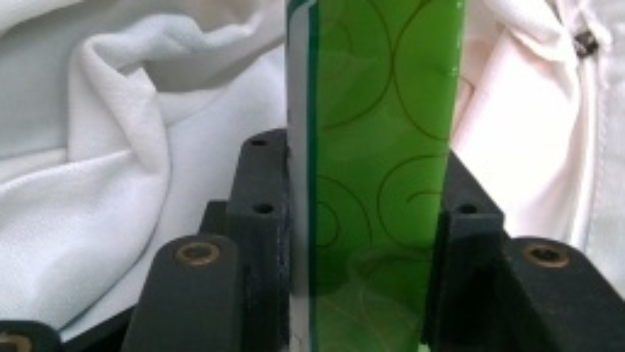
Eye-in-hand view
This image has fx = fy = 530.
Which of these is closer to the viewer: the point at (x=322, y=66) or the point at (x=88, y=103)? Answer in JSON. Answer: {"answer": "point at (x=322, y=66)"}
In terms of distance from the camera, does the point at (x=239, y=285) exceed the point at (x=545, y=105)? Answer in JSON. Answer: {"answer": false}
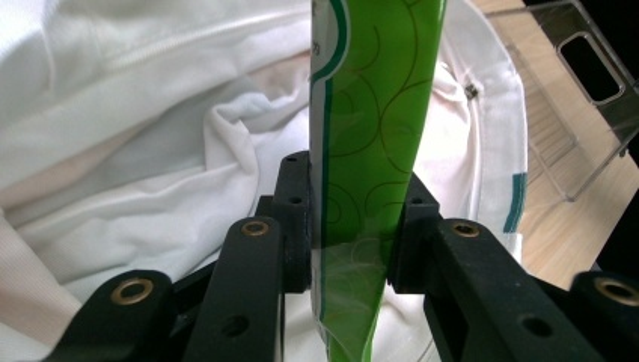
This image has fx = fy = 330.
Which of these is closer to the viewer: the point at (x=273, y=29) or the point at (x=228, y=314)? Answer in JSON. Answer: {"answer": "point at (x=228, y=314)"}
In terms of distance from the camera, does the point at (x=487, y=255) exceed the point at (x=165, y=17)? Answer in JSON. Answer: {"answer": false}
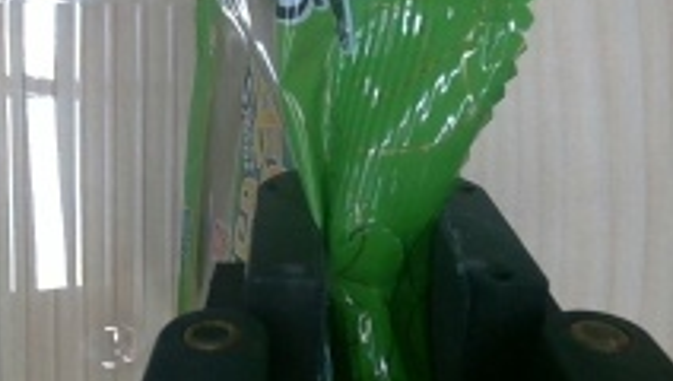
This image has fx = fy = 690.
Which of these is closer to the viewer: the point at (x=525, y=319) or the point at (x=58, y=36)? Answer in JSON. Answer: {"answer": "point at (x=525, y=319)"}
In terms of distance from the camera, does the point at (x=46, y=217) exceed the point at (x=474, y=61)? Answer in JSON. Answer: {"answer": true}
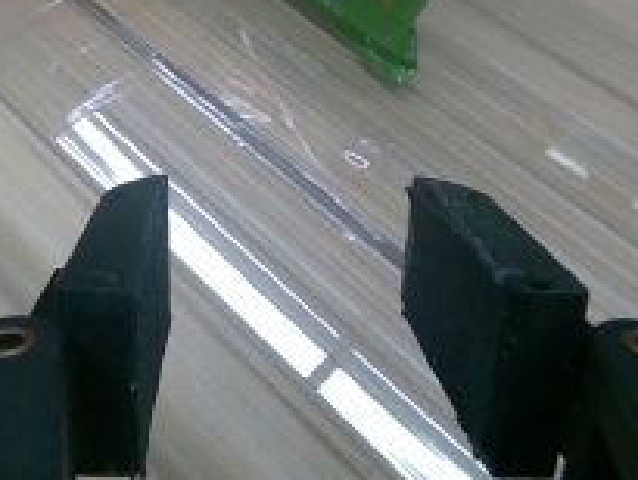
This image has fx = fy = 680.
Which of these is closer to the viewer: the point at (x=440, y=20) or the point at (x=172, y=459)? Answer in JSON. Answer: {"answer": "point at (x=172, y=459)"}
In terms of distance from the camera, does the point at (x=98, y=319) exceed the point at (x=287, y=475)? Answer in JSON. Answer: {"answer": false}
